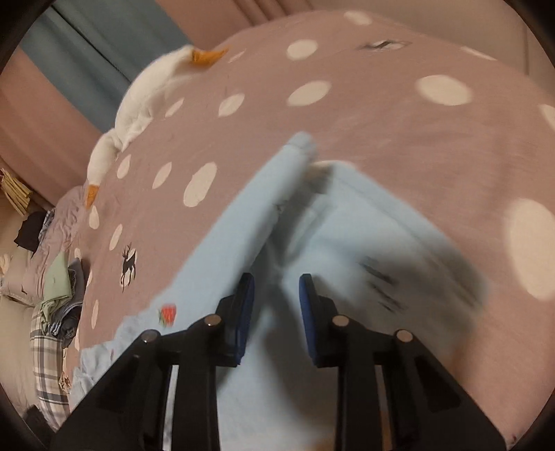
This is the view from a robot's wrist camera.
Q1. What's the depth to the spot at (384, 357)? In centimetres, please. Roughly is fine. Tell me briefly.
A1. I'd estimate 6 cm.

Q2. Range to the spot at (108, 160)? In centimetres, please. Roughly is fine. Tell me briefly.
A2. Maybe 58 cm.

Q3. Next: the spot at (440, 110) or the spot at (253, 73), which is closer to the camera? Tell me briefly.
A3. The spot at (440, 110) is closer.

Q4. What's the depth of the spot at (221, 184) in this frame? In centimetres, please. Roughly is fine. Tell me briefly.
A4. 23 cm or so.

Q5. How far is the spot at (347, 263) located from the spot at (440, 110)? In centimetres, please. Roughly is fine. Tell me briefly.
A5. They're about 16 cm apart.

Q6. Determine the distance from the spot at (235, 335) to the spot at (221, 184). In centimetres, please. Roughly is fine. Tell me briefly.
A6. Somewhere around 19 cm.

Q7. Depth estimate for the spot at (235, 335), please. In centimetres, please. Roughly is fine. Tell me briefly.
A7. Around 7 cm.

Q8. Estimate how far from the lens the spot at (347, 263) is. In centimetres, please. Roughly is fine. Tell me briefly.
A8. About 12 cm.

